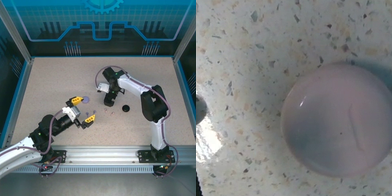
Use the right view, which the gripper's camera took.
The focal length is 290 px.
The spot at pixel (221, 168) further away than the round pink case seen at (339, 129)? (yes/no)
Yes
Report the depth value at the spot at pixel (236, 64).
12.9 cm
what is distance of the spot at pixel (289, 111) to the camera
12.5 cm
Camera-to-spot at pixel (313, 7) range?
11.8 cm
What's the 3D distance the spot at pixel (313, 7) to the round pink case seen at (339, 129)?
5.2 cm
